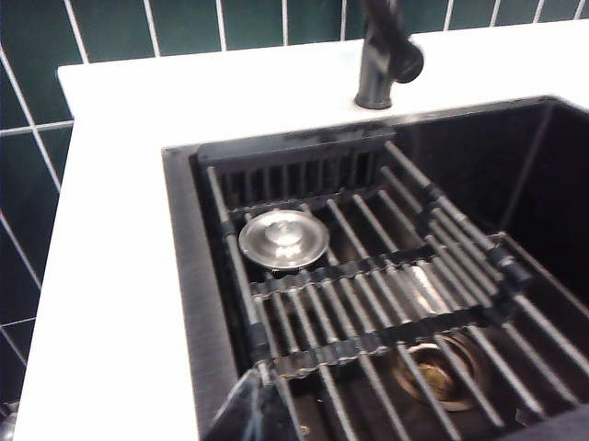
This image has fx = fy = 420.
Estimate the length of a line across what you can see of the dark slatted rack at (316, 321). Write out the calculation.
Physical size ~ 19.7 cm
Edges: (247, 326), (515, 259)
Apparent size = sqrt((515 - 247)**2 + (326 - 259)**2) = 276 px
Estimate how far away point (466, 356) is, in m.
0.478
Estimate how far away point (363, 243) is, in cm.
45.5
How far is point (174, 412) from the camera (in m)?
0.211
